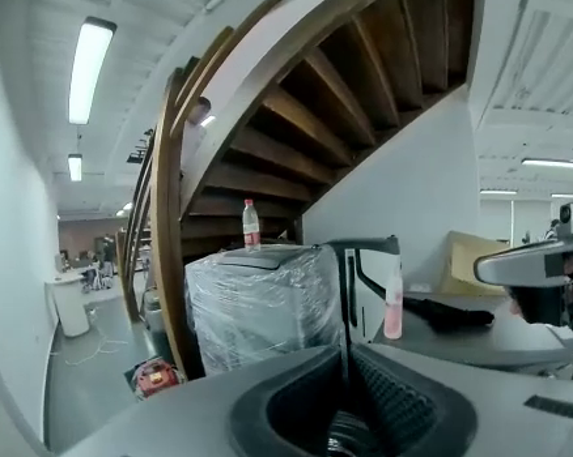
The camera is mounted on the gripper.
camera-nearest of the spot at column 268, row 193 and the spot at column 380, row 259 ... The spot at column 380, row 259
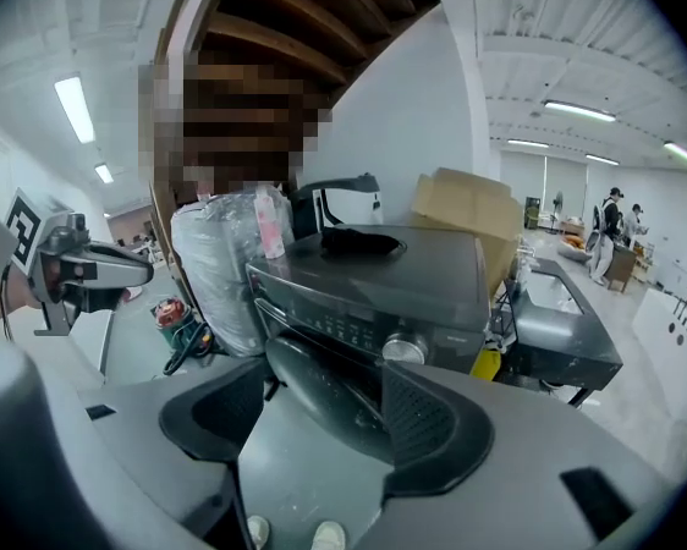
camera-nearest of the spot at column 306, row 158 and the spot at column 254, row 317 ... The spot at column 254, row 317
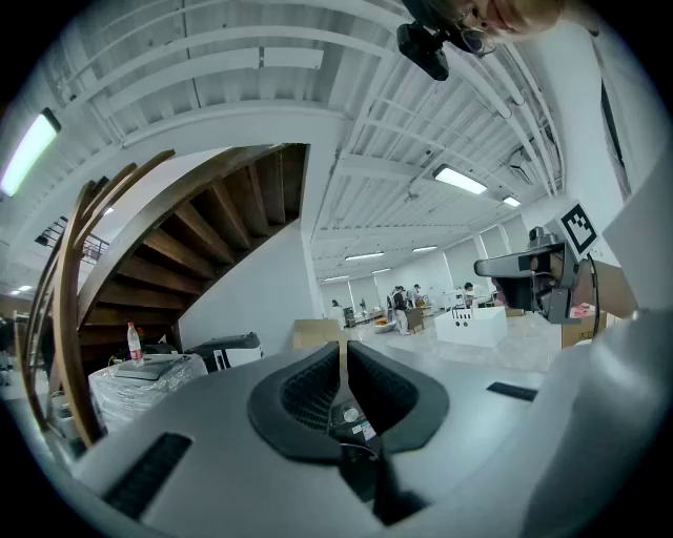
camera-nearest of the spot at column 213, row 167 and the spot at column 465, row 312 ... The spot at column 213, row 167
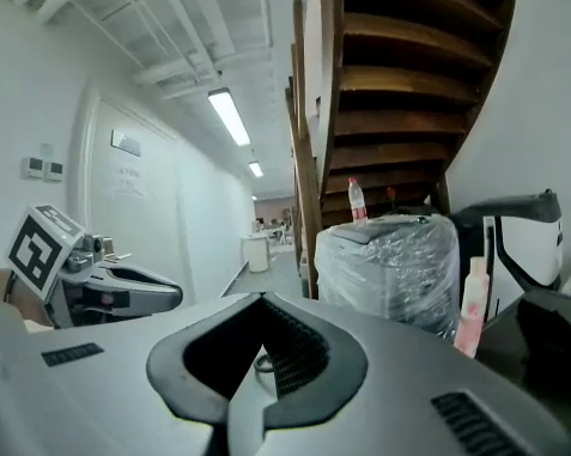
camera-nearest of the spot at column 222, row 253 and the spot at column 158, row 110 ... The spot at column 158, row 110
